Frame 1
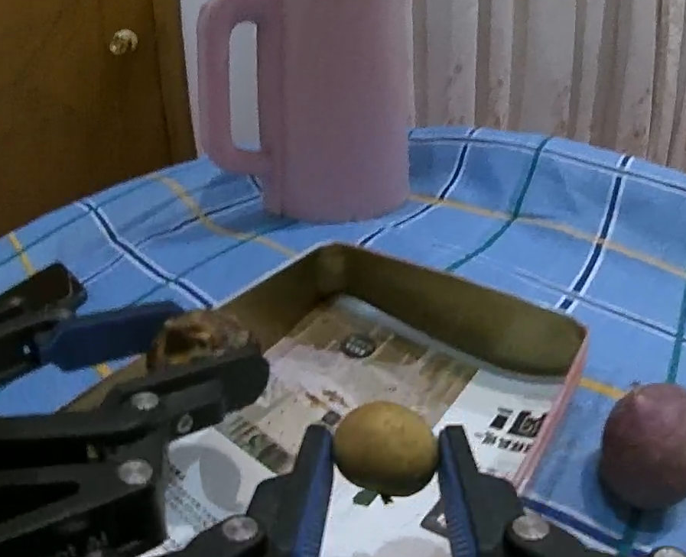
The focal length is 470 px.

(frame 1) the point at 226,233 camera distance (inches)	15.3
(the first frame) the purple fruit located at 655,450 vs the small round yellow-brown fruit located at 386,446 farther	purple fruit
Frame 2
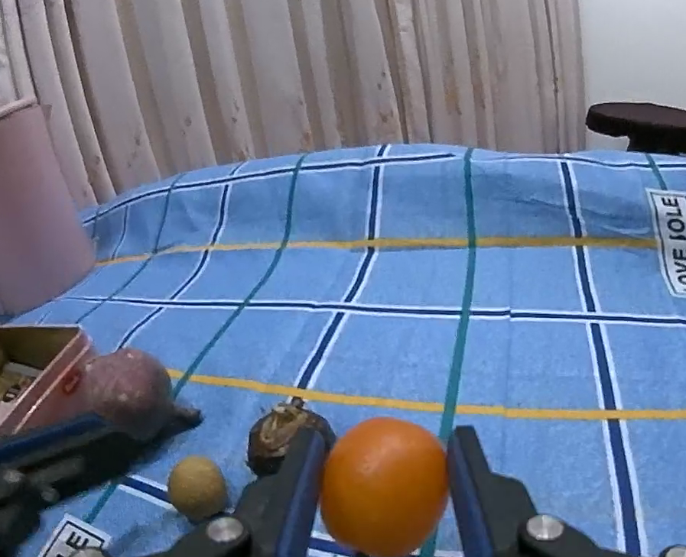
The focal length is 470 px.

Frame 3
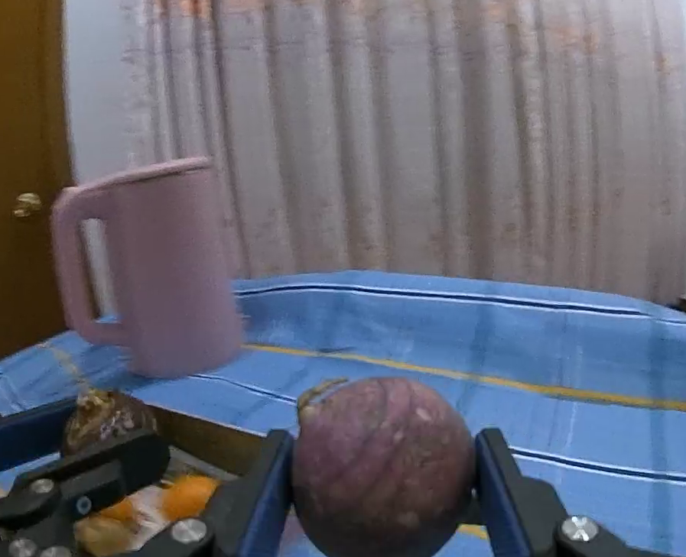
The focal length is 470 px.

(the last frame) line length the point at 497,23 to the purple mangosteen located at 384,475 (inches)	59.0
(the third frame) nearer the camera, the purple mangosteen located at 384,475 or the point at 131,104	purple mangosteen located at 384,475
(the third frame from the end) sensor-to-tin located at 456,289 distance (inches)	8.8
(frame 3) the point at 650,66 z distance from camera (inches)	65.9
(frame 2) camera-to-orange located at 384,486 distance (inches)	4.4
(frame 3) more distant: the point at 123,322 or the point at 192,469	point at 123,322
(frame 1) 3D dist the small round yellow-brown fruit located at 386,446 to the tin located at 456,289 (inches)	5.2
